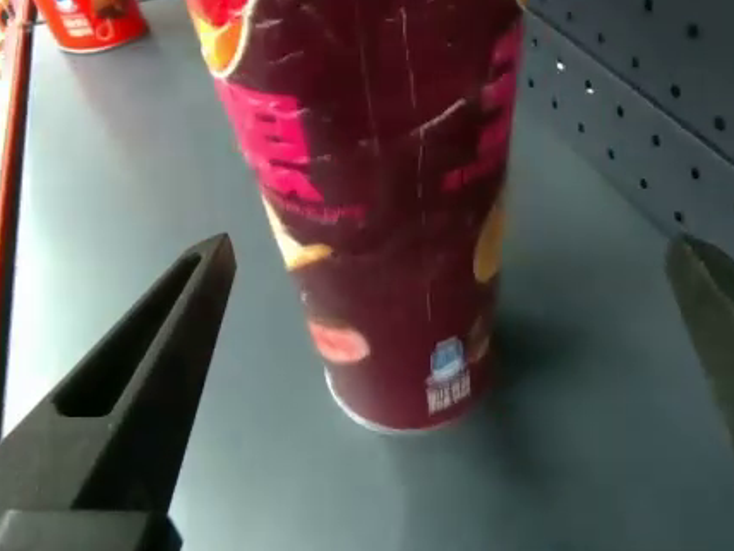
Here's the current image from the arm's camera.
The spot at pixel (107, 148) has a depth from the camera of 33.2 cm.
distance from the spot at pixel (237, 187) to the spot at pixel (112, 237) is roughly 6.5 cm
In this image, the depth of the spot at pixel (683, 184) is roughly 23.8 cm.
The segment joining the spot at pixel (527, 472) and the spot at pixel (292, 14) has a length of 16.4 cm.
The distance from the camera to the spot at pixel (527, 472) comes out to 19.2 cm.
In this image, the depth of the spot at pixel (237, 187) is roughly 30.2 cm.
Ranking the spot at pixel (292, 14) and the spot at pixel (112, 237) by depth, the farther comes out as the spot at pixel (112, 237).
